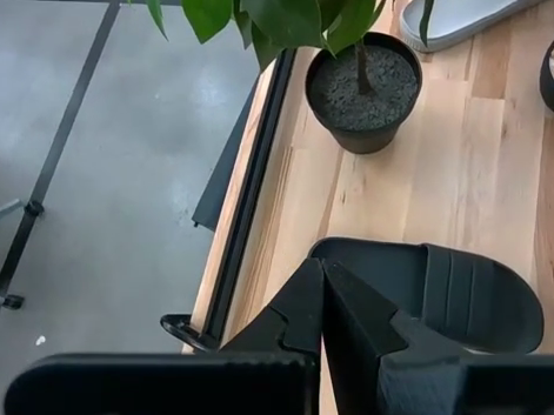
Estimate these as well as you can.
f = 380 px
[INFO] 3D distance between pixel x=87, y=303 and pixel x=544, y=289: 177.3 cm
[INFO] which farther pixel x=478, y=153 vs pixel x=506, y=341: Pixel x=478, y=153
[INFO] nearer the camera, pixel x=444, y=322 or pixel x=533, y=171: Pixel x=444, y=322
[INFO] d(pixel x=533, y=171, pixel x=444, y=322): 20.7 cm
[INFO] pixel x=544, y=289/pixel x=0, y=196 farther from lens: Pixel x=0, y=196
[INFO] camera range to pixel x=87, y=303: 171.2 cm
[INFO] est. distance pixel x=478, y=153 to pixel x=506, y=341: 21.0 cm
